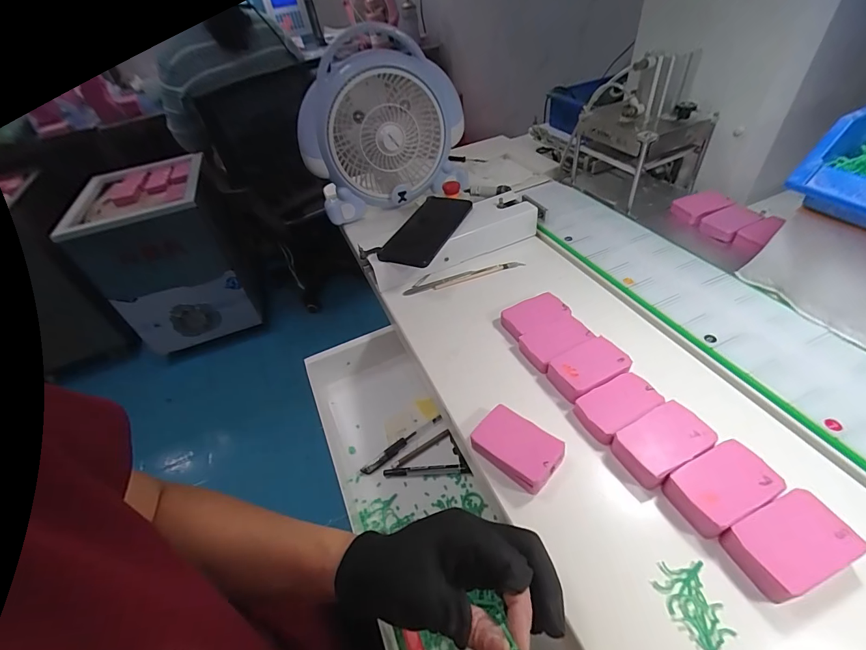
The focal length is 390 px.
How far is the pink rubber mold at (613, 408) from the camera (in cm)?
36.2
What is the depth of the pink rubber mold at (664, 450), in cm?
33.0
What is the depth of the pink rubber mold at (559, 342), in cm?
42.8
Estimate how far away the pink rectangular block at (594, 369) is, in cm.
39.4
